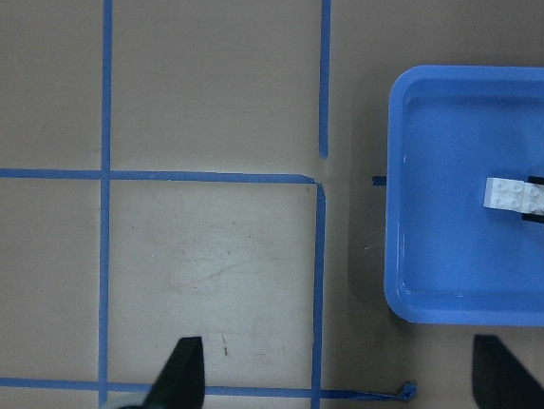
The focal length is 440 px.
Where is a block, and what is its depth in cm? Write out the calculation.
Pixel: (519, 196)
Opposite edges: (517, 212), (521, 181)
Size in pixels = √((521 - 517)² + (212 - 181)²) = 31 px
True size ≈ 3.3 cm
Depth = focal length · true size / size in pixels = 440 · 3.3 / 31 = 46.8 cm
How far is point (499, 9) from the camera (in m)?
0.477
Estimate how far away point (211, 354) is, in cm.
49.5
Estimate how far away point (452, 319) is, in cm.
45.5
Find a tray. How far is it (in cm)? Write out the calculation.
Pixel: (398, 237)
Opposite edges: (495, 324), (500, 67)
Size in pixels = √((500 - 495)² + (324 - 67)²) = 257 px
True size ≈ 26.4 cm
Depth = focal length · true size / size in pixels = 440 · 26.4 / 257 = 45.2 cm
